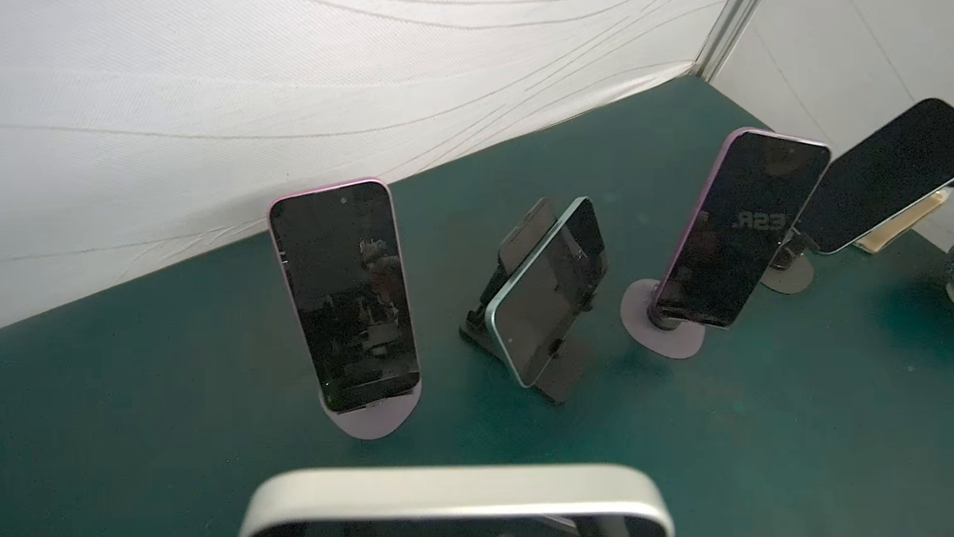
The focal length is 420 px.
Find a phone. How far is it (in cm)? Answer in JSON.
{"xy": [333, 227], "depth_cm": 24.5}
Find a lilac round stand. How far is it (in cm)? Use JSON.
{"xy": [367, 423], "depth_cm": 34.9}
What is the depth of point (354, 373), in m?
0.290
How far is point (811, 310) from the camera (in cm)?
44.4
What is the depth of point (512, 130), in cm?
55.5
